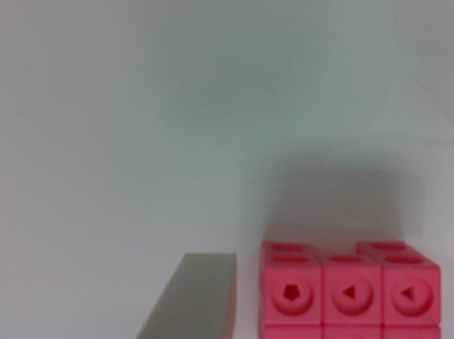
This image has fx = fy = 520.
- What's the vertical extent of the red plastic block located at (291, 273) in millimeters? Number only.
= 39
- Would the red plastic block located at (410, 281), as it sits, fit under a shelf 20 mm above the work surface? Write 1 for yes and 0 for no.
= 0
